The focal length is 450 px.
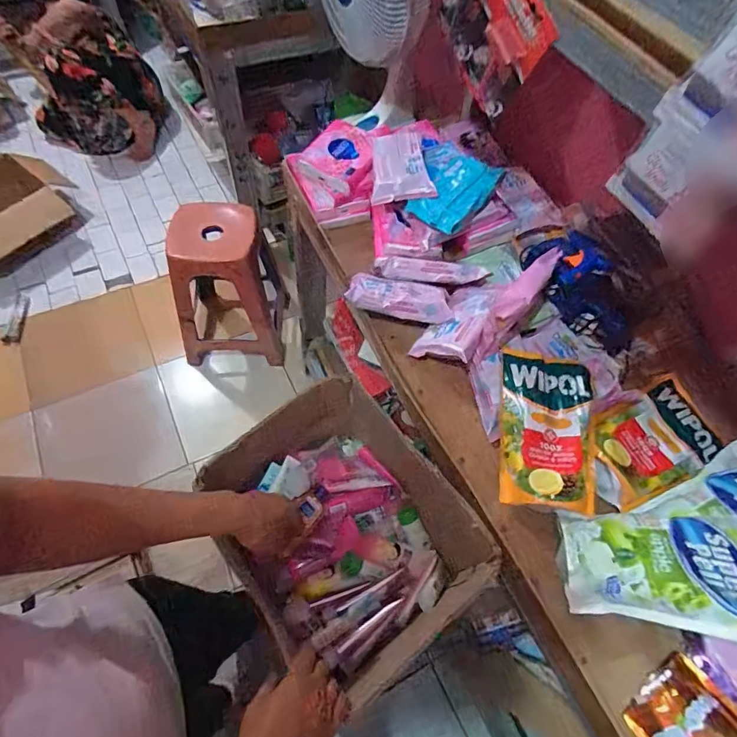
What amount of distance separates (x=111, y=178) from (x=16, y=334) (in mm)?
791

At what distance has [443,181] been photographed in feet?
2.644

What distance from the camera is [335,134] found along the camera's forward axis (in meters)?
0.847

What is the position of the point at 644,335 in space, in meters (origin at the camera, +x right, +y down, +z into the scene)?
(0.478, -0.057, 0.775)

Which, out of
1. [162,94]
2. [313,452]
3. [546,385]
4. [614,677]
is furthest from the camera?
[162,94]

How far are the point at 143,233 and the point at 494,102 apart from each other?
1.612m

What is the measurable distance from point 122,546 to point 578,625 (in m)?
0.528

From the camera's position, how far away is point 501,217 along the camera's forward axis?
0.821m

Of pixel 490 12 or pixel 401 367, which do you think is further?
pixel 401 367

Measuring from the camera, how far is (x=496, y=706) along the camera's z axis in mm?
1088

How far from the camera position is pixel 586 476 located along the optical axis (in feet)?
1.935

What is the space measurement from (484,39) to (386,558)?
0.776m

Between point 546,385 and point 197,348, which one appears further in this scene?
point 197,348

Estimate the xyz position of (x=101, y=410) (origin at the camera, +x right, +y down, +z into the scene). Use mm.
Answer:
(-900, 140, 1513)

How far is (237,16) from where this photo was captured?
1203mm

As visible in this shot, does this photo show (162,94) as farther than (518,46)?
Yes

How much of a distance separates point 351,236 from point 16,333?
1.405 m

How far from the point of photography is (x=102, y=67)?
5.574ft

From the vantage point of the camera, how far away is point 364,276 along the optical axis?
28.24 inches

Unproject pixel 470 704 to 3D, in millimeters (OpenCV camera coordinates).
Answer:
(252, 832, 1111)

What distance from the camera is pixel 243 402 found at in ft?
5.200

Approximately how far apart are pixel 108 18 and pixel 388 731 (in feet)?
9.399

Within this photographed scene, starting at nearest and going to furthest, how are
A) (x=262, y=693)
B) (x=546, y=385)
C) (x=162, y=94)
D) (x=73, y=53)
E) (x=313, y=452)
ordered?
1. (x=262, y=693)
2. (x=546, y=385)
3. (x=313, y=452)
4. (x=73, y=53)
5. (x=162, y=94)
